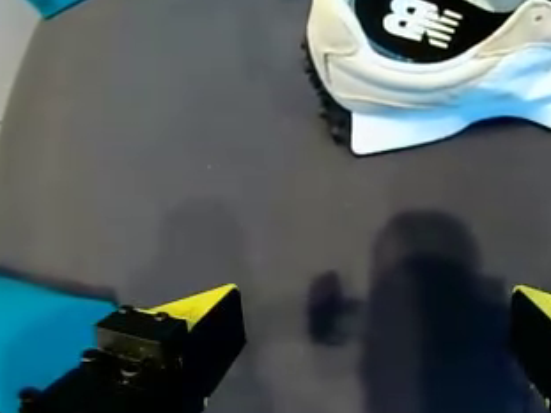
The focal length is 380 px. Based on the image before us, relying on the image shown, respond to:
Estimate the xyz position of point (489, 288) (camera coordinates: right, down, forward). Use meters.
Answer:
(0.133, 0.057, 0.209)

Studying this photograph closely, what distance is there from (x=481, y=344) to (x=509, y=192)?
10.5cm

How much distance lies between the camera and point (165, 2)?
0.382m

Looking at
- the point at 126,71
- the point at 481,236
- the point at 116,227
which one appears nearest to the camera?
the point at 481,236

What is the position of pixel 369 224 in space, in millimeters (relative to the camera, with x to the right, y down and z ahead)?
(63, 12, 247)

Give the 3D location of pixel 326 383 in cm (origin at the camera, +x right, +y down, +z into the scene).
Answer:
(2.8, 12.1, 23.5)

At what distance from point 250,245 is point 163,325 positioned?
0.641 ft

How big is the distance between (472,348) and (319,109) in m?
0.204

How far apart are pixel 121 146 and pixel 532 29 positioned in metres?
0.349

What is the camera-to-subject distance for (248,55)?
1.035ft

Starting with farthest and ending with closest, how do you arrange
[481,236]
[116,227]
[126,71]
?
[126,71] → [116,227] → [481,236]

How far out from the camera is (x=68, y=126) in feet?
1.278

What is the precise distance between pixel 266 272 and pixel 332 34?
16.5 cm

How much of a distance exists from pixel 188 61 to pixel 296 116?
0.448ft

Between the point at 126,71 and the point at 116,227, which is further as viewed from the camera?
the point at 126,71

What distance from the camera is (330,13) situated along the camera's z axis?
169 mm

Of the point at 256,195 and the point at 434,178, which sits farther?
the point at 256,195

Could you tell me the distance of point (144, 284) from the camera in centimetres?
30.2

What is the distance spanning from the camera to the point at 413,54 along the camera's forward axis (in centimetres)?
18.6

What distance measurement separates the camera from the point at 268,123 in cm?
29.1

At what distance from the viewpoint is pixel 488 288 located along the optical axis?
8.25 inches

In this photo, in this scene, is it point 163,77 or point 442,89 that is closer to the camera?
point 442,89

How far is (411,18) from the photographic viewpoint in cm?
18.7
